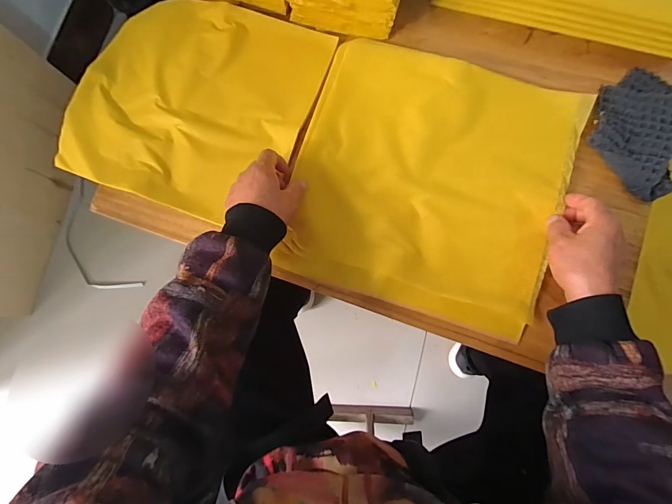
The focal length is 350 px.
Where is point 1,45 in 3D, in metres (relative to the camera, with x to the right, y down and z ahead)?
(-0.709, -0.438, 0.751)

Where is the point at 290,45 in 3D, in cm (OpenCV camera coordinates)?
(-6.2, -28.1, 48.1)

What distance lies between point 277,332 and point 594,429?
365 mm

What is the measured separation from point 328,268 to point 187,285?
167mm

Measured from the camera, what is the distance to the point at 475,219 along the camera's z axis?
423 millimetres

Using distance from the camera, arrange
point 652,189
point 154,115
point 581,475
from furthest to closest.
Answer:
point 154,115 > point 652,189 > point 581,475

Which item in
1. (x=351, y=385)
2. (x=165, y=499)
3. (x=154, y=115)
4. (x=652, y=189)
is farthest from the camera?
(x=351, y=385)

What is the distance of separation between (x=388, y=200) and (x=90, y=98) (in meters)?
0.43

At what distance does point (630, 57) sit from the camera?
18.08 inches

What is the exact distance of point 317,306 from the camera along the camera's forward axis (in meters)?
0.87

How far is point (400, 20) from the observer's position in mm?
489

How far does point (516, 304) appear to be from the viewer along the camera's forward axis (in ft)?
1.34

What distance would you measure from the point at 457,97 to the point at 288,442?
47.5 cm

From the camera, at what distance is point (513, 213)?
426mm

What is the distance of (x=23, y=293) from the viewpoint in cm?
88.4

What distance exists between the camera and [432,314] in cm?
41.9

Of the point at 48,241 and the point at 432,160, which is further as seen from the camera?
the point at 48,241

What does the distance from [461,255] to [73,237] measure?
3.164 ft

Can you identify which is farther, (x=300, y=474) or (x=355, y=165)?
(x=355, y=165)

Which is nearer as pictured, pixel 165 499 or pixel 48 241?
pixel 165 499

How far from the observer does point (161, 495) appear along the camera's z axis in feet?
0.77

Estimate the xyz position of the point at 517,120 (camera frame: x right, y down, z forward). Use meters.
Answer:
(0.230, -0.167, 0.448)

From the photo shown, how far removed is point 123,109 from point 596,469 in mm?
656
